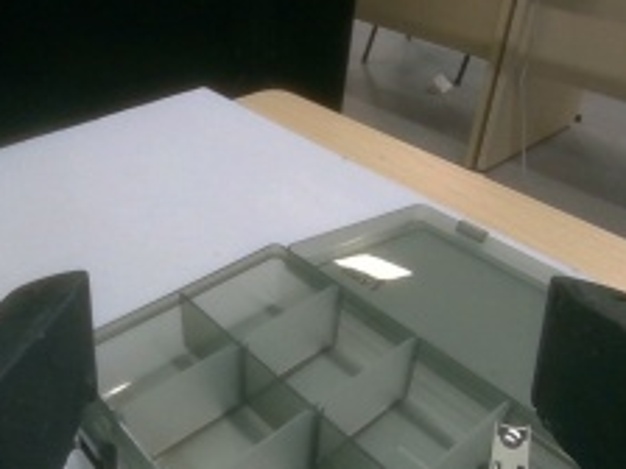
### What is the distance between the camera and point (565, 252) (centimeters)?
45.0

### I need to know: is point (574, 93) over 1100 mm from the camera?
yes

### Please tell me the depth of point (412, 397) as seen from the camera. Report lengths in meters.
0.297

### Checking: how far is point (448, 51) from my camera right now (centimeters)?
283.7

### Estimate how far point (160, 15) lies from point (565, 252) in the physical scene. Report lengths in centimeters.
88.7

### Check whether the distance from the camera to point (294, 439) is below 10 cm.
no

